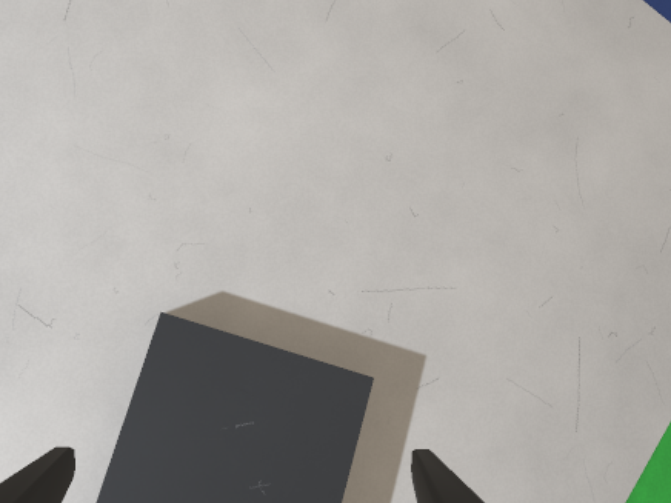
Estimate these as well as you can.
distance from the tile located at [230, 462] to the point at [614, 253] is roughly 13.8 cm
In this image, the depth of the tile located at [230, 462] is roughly 19.5 cm.
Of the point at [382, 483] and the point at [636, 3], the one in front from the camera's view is the point at [382, 483].
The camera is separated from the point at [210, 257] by 21.0 cm.
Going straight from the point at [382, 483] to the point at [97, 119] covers 13.3 cm.
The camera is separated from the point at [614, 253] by 24.1 cm.
